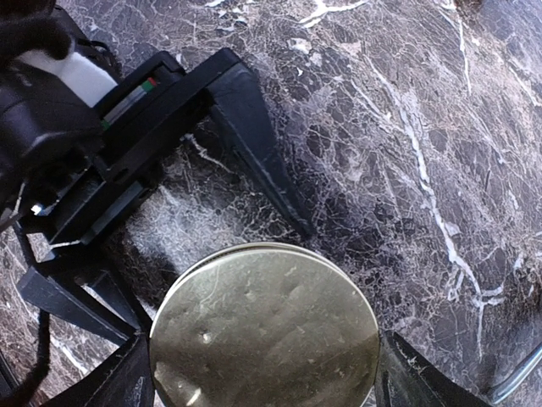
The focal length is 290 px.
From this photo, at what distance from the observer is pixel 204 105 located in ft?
0.403

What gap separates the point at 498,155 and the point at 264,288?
7.84 inches

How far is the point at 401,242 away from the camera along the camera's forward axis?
0.158m

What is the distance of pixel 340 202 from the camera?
16.2cm

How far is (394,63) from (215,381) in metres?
0.210

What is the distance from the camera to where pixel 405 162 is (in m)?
0.164

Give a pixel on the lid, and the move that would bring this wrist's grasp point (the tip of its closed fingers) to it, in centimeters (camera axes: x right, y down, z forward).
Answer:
[263,331], offset (0.0, -1.0, -0.5)

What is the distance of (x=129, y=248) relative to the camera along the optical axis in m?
0.160

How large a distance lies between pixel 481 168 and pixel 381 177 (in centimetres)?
8.3

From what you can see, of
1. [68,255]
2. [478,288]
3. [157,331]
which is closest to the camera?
[157,331]

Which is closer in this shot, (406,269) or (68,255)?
(68,255)

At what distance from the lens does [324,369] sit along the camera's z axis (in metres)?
0.087

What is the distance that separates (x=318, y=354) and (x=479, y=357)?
16.1 centimetres

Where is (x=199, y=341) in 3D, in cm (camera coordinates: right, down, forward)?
(-2.1, 4.6, 8.8)

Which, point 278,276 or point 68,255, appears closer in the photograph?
point 278,276

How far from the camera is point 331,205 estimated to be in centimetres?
16.1

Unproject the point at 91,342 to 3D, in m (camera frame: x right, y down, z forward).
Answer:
(-0.112, 0.090, 0.152)

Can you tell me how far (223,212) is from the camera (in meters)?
0.162
